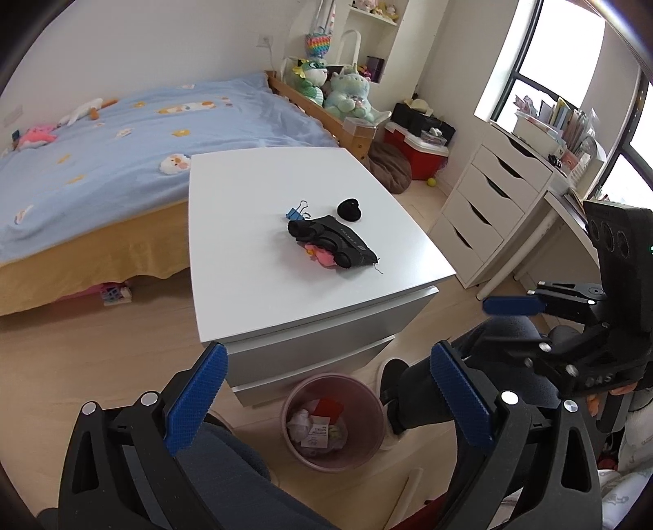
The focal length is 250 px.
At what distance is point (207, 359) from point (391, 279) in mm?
250

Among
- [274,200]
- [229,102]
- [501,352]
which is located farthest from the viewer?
[229,102]

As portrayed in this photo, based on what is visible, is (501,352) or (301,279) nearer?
(501,352)

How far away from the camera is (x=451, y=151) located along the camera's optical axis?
4.864 ft

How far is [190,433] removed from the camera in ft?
0.216

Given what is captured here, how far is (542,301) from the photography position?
0.521 ft

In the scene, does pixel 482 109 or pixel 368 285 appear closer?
pixel 368 285

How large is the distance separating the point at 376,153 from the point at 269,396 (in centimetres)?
152.7

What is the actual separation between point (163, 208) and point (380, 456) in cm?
83.4

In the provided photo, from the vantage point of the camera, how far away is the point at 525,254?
2.578 ft

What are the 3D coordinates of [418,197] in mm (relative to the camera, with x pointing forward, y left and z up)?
(1492, -577, 515)

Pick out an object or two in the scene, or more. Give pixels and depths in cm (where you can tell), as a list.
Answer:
- bed (123, 155)
- white table (253, 261): 27.3 cm
- brown beanbag (390, 171): 141.3 cm
- black glove (333, 241): 27.3 cm
- blue binder clip (297, 211): 34.6 cm
- red box (416, 151): 140.8 cm

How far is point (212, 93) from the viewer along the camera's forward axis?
945 millimetres

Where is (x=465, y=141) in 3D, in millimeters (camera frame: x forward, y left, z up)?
(1359, -939, 935)

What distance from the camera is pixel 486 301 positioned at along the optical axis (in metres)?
0.191

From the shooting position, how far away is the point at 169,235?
1.685 ft

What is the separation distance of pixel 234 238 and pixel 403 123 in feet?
5.519

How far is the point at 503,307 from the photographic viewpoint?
0.183 meters
